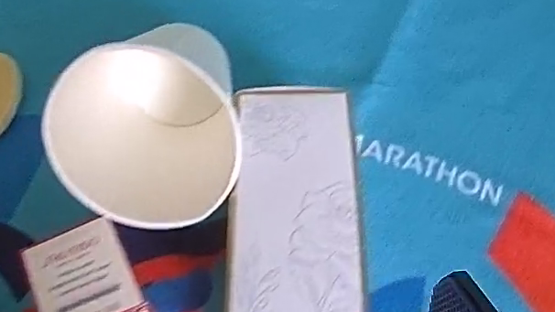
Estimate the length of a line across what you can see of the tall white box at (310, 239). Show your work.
True span ≈ 4.6 cm
Opposite edges: (228, 239), (362, 239)
Span in pixels = 362 - 228 = 134 px
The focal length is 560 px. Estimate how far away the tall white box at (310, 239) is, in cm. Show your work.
Distance from the camera = focal length * true span / span in pixels = 560 * 4.6 / 134 = 19.2 cm
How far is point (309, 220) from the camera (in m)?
0.193
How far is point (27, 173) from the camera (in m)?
0.280
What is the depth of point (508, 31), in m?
0.298
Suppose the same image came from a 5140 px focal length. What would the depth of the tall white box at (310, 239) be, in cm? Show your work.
Distance from the camera = focal length * true span / span in pixels = 5140 * 4.6 / 134 = 176.4 cm
